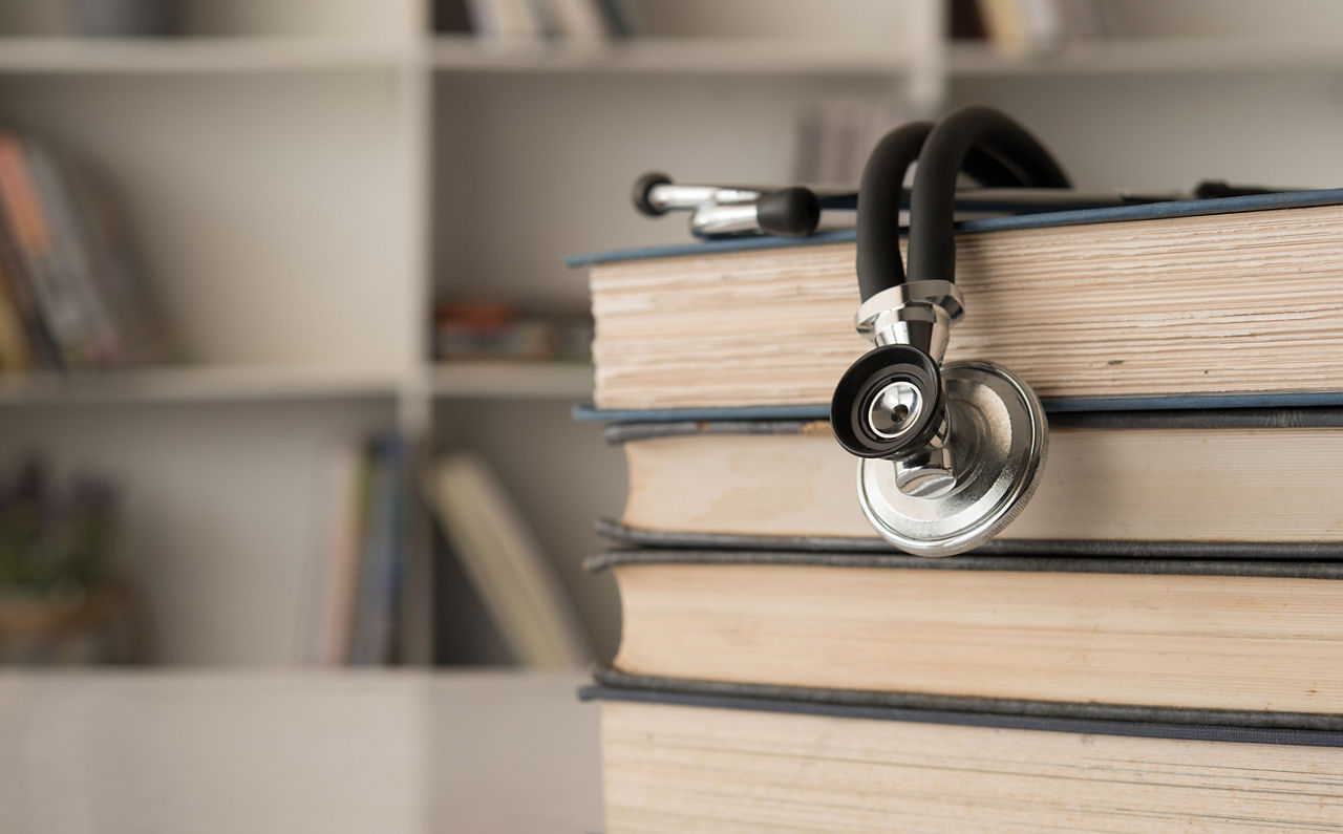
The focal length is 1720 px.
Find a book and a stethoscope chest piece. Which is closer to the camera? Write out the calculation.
Book: at (382, 552), depth ~ 153.3 cm
Stethoscope chest piece: at (978, 466), depth ~ 40.3 cm
Compare the depths: 40.3 < 153.3
Answer: stethoscope chest piece
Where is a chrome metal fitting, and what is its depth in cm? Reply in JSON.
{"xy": [912, 316], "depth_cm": 40.2}
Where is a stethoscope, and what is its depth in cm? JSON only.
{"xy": [908, 321], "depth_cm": 40.2}
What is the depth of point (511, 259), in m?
1.791
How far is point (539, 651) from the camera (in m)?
1.550
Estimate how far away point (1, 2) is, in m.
1.776
